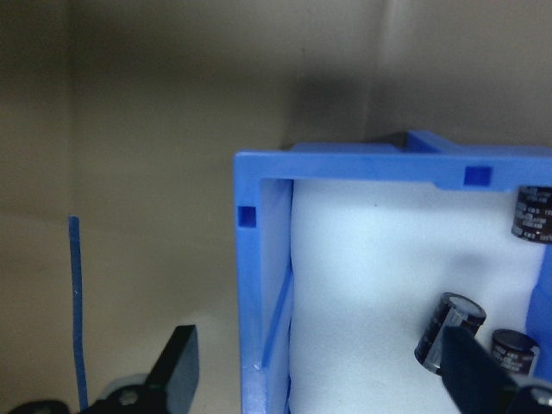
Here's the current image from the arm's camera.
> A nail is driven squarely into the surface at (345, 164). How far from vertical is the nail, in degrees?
~6 degrees
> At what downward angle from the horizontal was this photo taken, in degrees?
~73 degrees
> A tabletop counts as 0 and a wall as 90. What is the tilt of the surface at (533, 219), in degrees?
~41 degrees
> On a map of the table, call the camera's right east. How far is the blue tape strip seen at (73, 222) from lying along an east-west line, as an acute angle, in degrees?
~85 degrees
